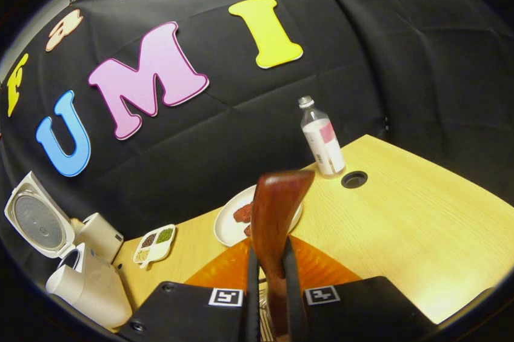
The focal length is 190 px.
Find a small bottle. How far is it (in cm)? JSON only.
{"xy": [322, 138], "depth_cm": 35.6}
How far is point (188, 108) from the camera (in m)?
0.522
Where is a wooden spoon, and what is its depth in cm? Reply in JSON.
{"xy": [275, 220], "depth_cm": 9.7}
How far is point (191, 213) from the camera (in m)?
0.613
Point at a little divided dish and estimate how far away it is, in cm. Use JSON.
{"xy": [154, 243], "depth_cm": 42.7}
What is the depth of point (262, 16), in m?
0.482
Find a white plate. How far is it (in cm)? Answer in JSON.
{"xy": [230, 223], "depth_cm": 40.5}
